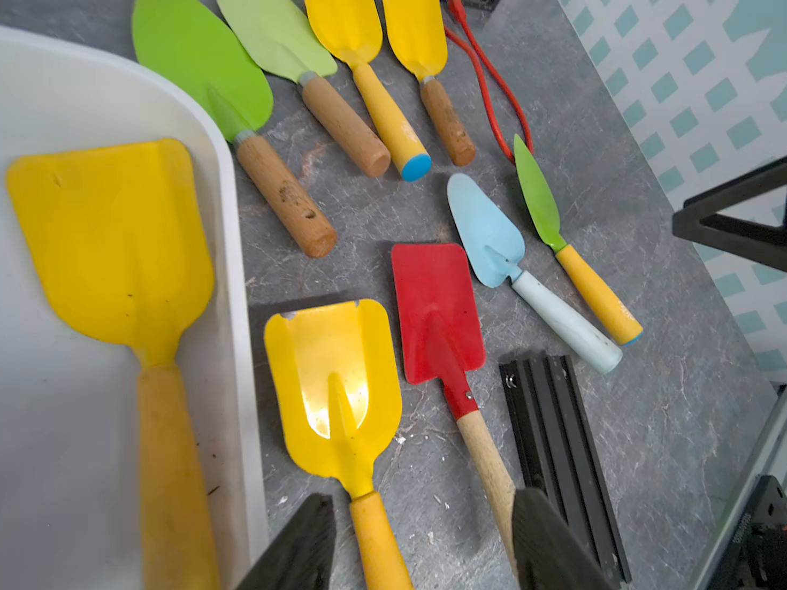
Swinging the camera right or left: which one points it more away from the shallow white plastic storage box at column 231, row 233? right
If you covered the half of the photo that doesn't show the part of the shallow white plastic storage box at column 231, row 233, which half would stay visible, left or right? left
